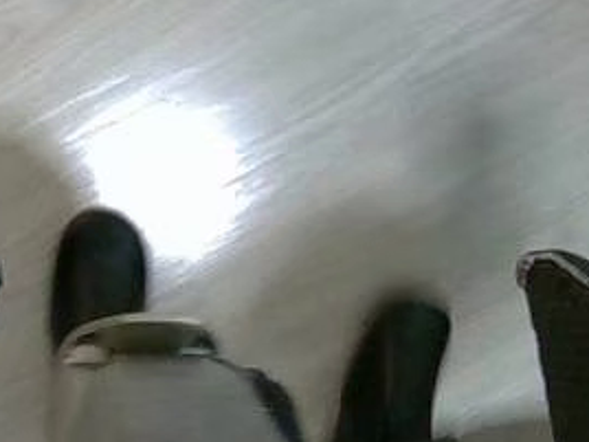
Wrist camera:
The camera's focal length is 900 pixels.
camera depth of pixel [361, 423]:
0.663 m
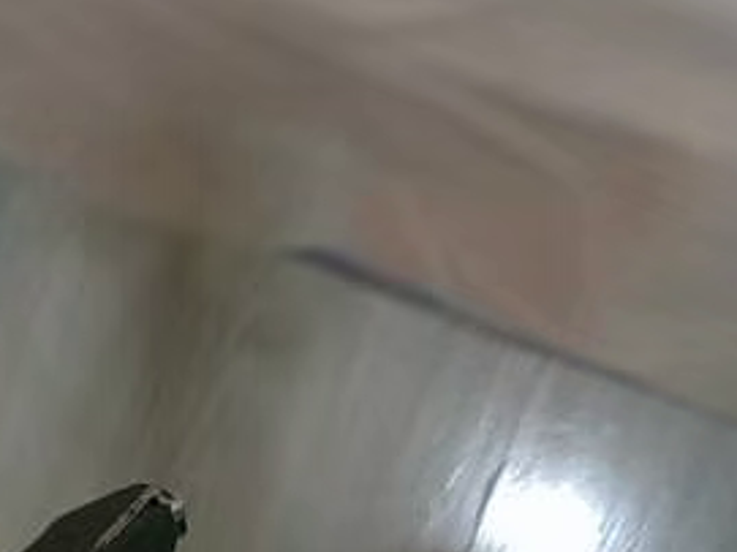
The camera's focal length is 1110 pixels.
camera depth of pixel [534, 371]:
0.659 m
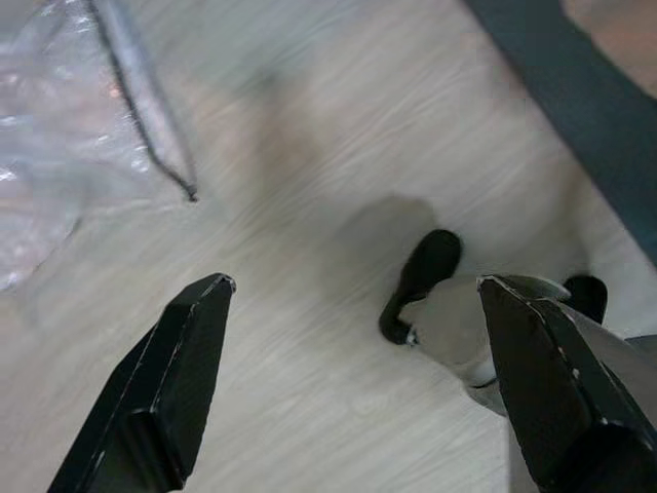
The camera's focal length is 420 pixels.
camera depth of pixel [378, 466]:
0.683 m
